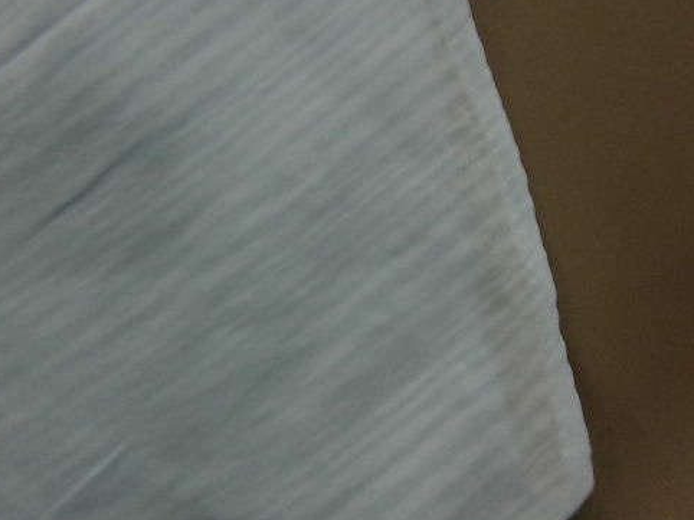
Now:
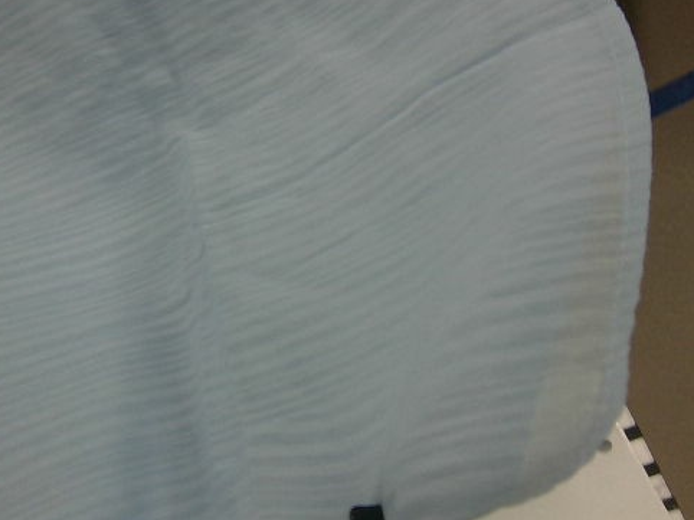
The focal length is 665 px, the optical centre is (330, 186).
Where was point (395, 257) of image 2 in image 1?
out of view
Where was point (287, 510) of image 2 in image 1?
out of view
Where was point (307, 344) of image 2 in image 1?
out of view
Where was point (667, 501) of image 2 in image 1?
out of view
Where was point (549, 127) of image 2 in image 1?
out of view
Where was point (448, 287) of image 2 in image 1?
out of view
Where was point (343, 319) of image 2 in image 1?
out of view
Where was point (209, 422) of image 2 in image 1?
out of view
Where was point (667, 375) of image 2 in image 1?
out of view
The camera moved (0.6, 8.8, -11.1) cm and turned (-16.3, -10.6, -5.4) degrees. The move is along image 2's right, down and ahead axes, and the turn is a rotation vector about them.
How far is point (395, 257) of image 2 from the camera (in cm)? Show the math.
Match in image 1: out of view, so can't triangulate
Estimated depth ≈ 21.4 cm
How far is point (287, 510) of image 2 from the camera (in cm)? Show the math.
Match in image 1: out of view, so can't triangulate
Estimated depth ≈ 18.9 cm
